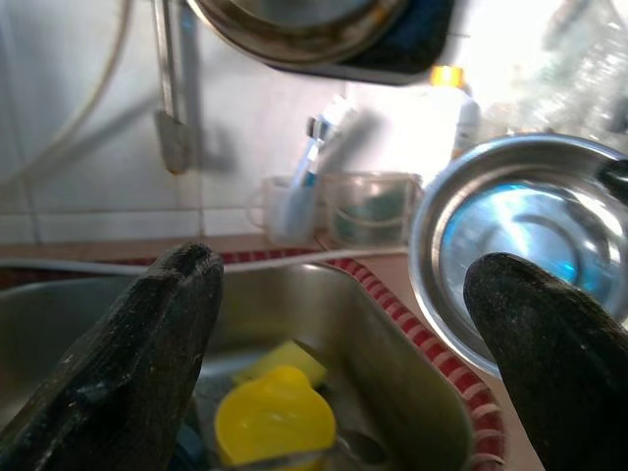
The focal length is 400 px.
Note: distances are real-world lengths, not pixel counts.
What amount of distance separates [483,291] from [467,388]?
0.722ft

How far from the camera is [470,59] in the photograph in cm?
56.8

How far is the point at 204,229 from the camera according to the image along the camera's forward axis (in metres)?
0.523

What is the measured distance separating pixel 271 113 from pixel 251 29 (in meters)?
0.108

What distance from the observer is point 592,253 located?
0.215m

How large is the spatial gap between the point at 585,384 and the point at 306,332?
0.449 meters

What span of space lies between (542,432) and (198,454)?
34.1 cm

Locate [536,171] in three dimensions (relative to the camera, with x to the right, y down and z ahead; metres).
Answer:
(0.123, -0.036, 0.222)

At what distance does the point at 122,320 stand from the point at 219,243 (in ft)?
1.473

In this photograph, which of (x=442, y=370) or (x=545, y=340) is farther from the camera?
(x=442, y=370)

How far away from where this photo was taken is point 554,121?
0.517m

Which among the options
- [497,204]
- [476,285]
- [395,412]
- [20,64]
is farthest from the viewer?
[20,64]

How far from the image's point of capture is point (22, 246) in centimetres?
45.0

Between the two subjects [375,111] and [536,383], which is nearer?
[536,383]

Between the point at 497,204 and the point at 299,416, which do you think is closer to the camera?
the point at 497,204

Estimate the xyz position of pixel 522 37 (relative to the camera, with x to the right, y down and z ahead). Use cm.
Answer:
(29.6, -28.8, 56.8)

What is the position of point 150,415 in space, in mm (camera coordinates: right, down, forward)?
(-27, 29, 63)

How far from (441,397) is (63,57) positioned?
49.7 cm

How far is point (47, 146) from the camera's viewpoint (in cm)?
41.8

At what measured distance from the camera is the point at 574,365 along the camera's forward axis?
0.066m

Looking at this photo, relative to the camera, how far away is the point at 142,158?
47.2cm

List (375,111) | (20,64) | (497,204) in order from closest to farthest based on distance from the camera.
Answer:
(497,204) → (20,64) → (375,111)

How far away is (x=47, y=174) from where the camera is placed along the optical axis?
0.445 m
